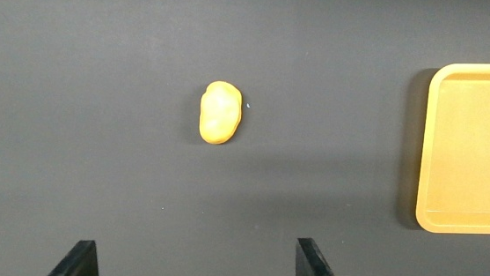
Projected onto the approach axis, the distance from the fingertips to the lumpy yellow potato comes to 0.335 m.
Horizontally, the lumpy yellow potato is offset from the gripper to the right.
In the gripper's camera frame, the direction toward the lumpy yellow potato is up.
